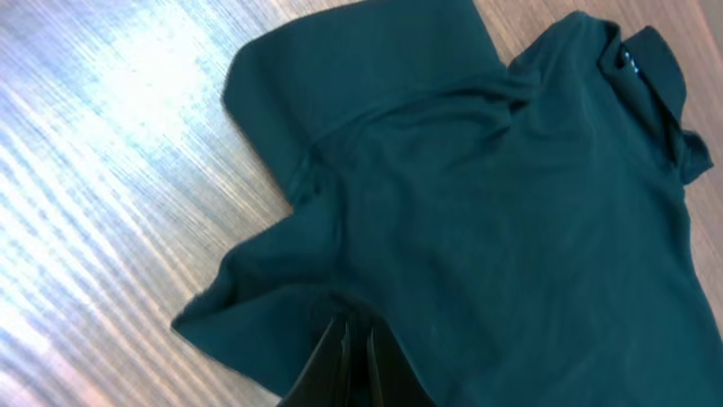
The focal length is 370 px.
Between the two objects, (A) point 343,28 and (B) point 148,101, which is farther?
(A) point 343,28

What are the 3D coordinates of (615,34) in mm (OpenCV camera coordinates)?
(214, -144, 306)

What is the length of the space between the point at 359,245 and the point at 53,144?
0.166 meters

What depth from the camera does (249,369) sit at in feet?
0.666

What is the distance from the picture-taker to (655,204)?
1.100 feet

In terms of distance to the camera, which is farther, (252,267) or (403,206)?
(403,206)

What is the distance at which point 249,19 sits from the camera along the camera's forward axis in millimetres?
207

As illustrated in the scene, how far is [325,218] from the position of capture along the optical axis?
219mm

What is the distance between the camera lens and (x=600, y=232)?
309 mm

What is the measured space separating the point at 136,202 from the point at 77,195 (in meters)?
0.026

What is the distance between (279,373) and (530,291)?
0.195 meters

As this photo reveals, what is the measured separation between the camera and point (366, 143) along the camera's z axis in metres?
0.229

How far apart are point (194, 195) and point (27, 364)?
0.110 meters

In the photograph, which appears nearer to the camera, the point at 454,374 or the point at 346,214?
the point at 346,214

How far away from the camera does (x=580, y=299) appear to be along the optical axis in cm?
30.1

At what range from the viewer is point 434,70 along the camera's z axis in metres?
0.242

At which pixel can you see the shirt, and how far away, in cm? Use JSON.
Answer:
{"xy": [496, 226], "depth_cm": 27.0}

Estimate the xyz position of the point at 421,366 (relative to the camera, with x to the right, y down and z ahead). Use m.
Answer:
(0.041, 0.110, 0.247)
